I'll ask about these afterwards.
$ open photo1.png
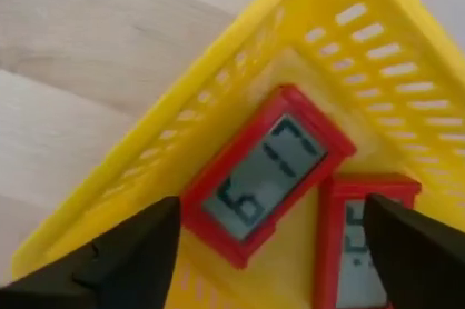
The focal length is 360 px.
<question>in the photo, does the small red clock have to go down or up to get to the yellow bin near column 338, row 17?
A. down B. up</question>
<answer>B</answer>
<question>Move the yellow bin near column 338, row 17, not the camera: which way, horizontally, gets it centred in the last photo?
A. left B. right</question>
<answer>A</answer>
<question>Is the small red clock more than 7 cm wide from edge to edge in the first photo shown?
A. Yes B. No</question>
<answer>B</answer>
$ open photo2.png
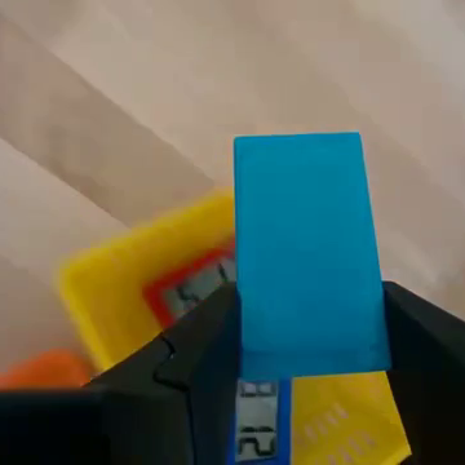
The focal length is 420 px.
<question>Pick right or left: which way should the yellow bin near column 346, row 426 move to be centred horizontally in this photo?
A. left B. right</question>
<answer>A</answer>
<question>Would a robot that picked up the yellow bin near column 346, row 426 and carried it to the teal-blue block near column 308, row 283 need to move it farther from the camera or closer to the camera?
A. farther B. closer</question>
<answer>B</answer>
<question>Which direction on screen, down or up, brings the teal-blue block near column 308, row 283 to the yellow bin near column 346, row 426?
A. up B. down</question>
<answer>B</answer>
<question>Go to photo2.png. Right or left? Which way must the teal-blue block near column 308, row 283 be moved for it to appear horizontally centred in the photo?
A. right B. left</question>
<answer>B</answer>
